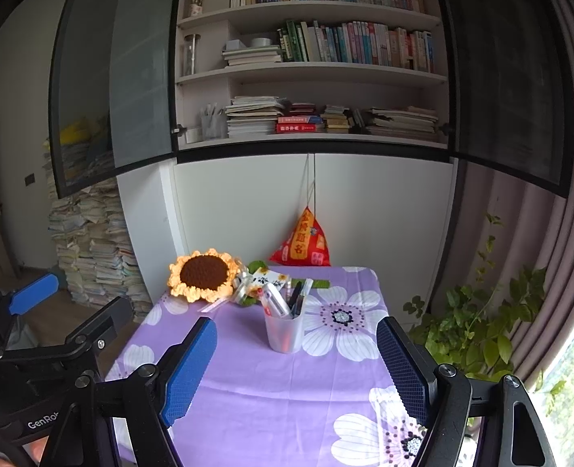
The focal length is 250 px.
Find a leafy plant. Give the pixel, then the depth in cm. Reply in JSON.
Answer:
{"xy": [470, 328], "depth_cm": 48.7}

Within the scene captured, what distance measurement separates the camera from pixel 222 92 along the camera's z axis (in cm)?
80.8

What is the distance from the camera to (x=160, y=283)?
3.256 feet

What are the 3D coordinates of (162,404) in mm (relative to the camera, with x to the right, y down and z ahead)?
(-41, 54, 59)

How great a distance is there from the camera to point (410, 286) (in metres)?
0.960

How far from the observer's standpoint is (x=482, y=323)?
1.608ft

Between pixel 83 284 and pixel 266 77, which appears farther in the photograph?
pixel 83 284

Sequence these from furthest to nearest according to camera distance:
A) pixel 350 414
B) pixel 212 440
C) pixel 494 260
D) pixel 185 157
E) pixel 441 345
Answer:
pixel 185 157, pixel 494 260, pixel 441 345, pixel 350 414, pixel 212 440

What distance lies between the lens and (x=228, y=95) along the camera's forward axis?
32.05 inches

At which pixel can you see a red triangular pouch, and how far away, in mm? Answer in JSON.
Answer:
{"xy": [303, 241], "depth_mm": 777}

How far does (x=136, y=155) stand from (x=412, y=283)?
1.222 metres

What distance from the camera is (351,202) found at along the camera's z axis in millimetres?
848

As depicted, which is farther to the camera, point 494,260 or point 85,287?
point 85,287

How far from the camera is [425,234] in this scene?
2.831 ft

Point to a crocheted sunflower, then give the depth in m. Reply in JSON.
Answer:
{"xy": [204, 277], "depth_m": 0.588}

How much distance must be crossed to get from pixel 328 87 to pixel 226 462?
4.086ft

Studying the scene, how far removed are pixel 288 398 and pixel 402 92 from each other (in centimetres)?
120.7

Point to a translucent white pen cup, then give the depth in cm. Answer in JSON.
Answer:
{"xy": [285, 334], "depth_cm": 41.5}

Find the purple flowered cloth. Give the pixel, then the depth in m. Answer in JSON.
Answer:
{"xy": [268, 413], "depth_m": 0.319}

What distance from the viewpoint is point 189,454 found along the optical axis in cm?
24.0

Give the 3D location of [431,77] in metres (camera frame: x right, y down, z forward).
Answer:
(0.498, -0.571, 0.650)

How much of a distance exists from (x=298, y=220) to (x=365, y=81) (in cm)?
69.7
